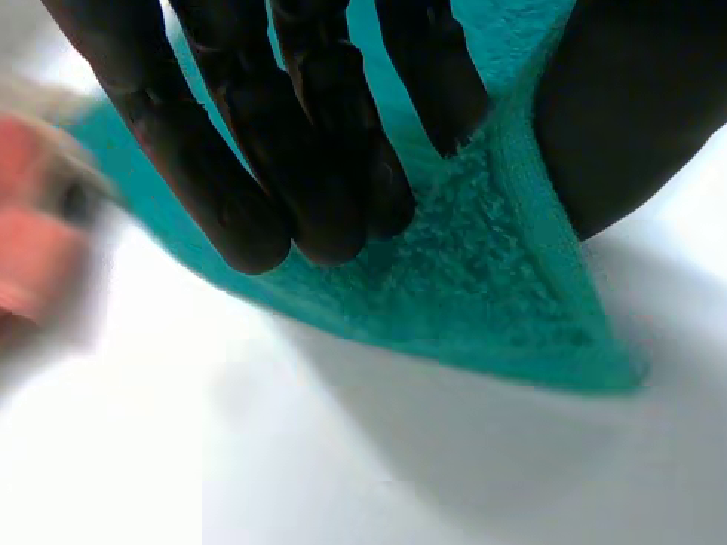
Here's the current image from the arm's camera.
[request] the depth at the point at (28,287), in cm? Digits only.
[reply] 26.1
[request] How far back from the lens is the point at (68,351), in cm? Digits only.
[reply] 26.8
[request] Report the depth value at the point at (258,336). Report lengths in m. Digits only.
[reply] 0.235
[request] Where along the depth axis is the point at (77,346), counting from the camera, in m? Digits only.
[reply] 0.267
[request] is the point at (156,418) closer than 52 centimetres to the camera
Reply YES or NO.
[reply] YES.
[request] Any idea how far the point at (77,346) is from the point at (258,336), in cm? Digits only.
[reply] 9.3
